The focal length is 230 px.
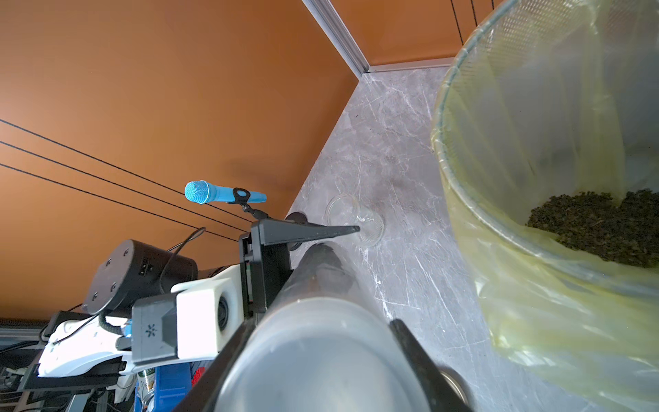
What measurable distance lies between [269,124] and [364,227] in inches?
15.94

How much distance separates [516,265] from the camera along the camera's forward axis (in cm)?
14.5

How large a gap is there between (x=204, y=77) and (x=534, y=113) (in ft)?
2.11

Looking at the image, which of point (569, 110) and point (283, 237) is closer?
point (283, 237)

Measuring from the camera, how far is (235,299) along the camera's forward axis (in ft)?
0.57

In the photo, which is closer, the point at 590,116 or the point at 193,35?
the point at 590,116

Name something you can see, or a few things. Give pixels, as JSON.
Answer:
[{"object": "tall narrow jar", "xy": [321, 321]}, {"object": "open clear jar", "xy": [353, 220]}]

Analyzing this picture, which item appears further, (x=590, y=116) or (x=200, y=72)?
(x=200, y=72)

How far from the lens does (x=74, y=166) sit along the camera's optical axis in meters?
0.48

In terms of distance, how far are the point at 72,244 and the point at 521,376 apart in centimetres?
86.8

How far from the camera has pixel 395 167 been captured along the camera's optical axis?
563mm

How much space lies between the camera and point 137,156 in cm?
54.0

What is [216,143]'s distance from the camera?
630mm

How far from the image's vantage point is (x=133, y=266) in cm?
18.4

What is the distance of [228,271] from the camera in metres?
0.18

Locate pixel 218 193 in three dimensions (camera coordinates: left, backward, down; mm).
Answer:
(242, -537, -16)

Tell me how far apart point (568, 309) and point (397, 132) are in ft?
1.74

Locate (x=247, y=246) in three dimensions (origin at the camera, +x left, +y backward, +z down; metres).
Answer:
(0.068, -0.208, 0.038)
